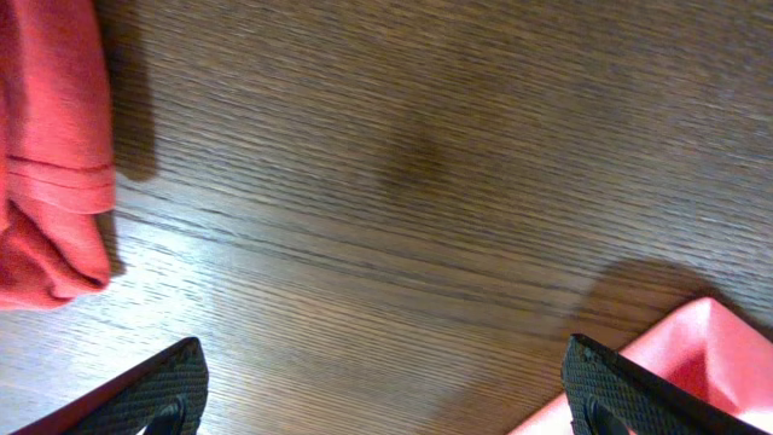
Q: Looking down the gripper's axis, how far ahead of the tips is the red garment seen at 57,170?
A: 1.6 inches.
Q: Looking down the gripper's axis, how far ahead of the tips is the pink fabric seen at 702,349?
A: 1.1 inches.
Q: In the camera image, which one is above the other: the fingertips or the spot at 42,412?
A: The fingertips appear above the spot at 42,412 in the camera image.
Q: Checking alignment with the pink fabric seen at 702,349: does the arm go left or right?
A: I'd say right.
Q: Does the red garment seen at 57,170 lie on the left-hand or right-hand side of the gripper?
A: That's left.
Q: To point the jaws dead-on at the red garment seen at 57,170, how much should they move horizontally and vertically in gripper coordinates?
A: It's 3.9 inches to the left and 1.3 inches up in the gripper's frame.
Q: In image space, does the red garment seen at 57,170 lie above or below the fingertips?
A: In the photo, the red garment seen at 57,170 is above the fingertips.
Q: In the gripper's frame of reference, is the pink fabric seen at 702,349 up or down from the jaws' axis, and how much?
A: In the gripper's own frame, the vertical correction needed to align with the pink fabric seen at 702,349 is 1.0 inches down.
